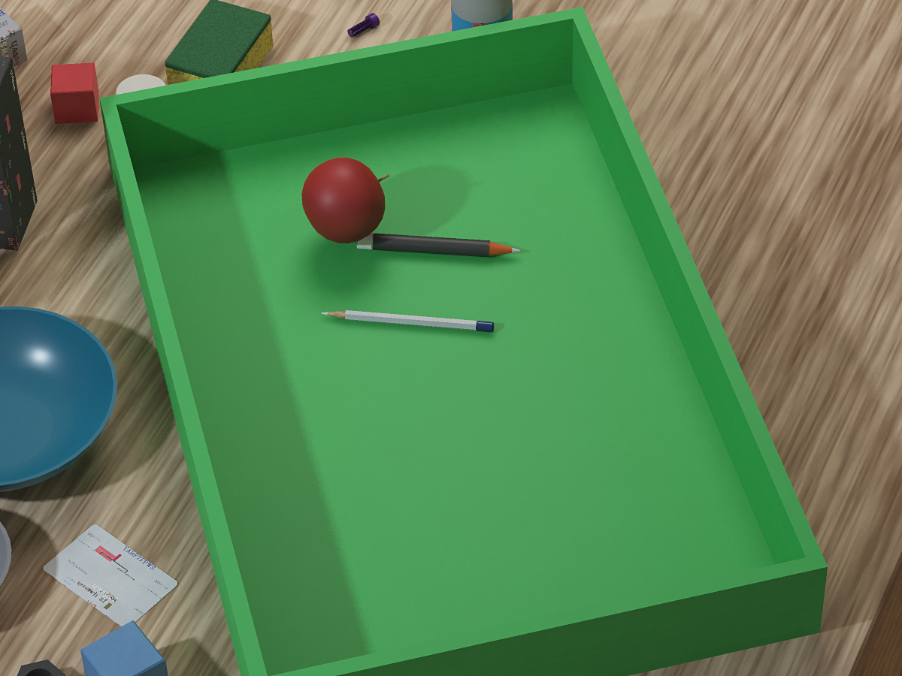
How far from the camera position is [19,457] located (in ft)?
7.153

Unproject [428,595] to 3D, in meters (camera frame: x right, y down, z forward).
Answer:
(-0.016, 0.183, 2.087)

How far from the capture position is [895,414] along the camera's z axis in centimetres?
219.5

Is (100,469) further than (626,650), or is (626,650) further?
(100,469)

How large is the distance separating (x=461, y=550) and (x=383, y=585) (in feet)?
0.208

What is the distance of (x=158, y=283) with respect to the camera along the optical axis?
2200 millimetres

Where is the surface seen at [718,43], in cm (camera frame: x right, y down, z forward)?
(22.5, -24.8, 247.7)

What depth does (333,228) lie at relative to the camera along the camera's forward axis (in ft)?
7.449

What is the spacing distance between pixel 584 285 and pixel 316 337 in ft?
0.699

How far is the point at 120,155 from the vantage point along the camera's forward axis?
229.4 centimetres

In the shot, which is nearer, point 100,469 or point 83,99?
point 100,469

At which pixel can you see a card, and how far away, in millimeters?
(110,576), 2107 millimeters

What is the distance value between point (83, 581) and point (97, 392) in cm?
16.3

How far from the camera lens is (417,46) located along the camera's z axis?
2.372m

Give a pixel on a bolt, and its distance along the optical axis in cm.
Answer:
(364, 25), 249.0 cm

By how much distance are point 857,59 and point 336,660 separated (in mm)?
745

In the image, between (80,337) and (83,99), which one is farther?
(83,99)

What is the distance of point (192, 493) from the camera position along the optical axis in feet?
7.082

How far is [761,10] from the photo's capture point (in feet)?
8.216
